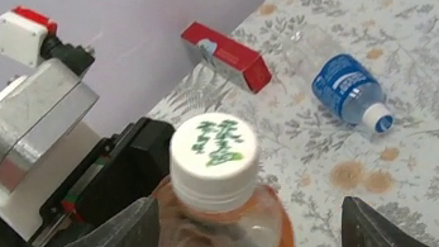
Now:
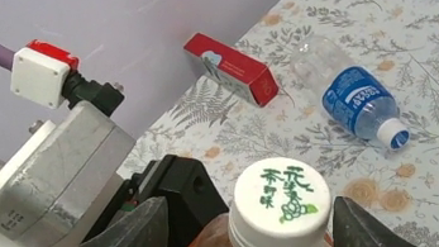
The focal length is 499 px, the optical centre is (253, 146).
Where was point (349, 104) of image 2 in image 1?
[337, 90]
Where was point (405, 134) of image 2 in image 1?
[389, 119]
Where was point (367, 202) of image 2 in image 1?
[353, 184]
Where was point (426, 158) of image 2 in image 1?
[410, 142]
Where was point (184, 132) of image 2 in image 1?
[180, 118]
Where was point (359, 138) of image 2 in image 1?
[347, 123]
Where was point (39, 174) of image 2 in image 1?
moved
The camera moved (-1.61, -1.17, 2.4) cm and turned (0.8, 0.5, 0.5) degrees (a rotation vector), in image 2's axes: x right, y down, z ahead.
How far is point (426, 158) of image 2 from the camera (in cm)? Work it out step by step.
Match in image 1: (410, 142)
Lens distortion: small
Corrected for the turn = (410, 142) rotated by (-0.8, -0.5, -0.5) degrees = (405, 148)
Parallax in x = 405 - 426 = -21 px
Pixels from centre = 405 - 253 = 152 px
Depth = (focal length * move right - pixels from centre * move ahead) / parallax = (499 * (-1.61) - 152 * 2.4) / (-21) = (-803.39 - 364.8) / (-21) = -1168.19 / (-21) = 55.6 cm
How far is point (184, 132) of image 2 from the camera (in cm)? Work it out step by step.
Match in image 1: (180, 118)
Lens distortion: small
Corrected for the turn = (180, 118) rotated by (-0.8, -0.5, -0.5) degrees = (175, 126)
Parallax in x = 175 - 184 = -9 px, too small to triangulate
Depth: about 76.2 cm
